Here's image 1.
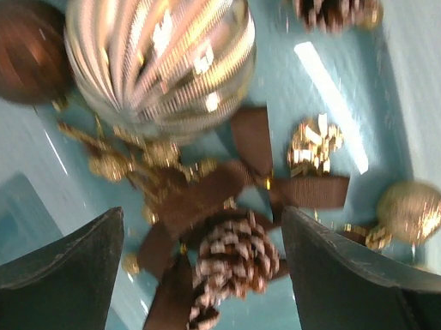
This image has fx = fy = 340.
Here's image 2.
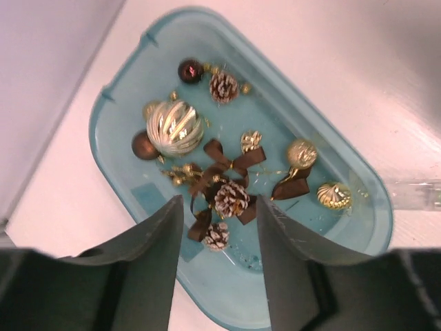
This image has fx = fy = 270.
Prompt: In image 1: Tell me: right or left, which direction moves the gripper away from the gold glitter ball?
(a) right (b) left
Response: (b) left

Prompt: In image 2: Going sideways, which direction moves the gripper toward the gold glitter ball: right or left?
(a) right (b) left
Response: (a) right

